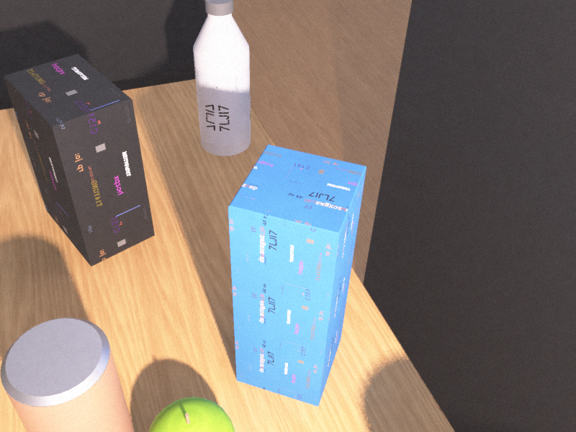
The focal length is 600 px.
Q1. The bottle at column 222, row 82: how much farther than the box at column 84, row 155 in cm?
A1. Approx. 15.2 centimetres.

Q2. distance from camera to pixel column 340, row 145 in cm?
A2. Approx. 195.9 centimetres.

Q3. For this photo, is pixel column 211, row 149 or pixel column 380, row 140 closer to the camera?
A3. Pixel column 211, row 149.

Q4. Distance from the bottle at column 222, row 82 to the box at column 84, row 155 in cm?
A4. Approx. 20.8 centimetres.

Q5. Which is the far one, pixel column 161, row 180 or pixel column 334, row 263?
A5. Pixel column 161, row 180.

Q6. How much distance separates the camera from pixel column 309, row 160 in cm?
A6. Approx. 40.8 centimetres.

